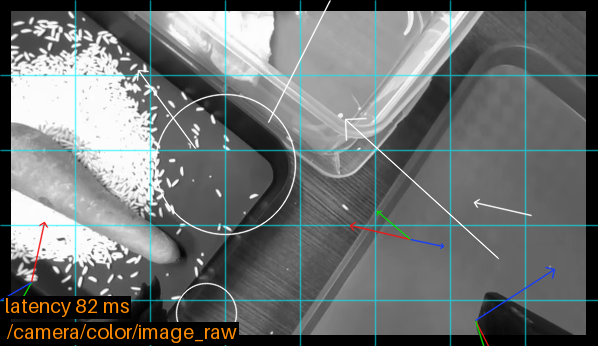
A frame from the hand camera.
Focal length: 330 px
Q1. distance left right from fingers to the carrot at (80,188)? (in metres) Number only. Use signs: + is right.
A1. -0.154

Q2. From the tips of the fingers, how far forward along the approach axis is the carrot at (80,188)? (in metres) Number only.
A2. 0.117

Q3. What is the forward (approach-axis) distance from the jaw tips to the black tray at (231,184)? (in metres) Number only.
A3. 0.152

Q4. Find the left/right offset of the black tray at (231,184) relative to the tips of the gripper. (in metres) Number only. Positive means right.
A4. -0.068

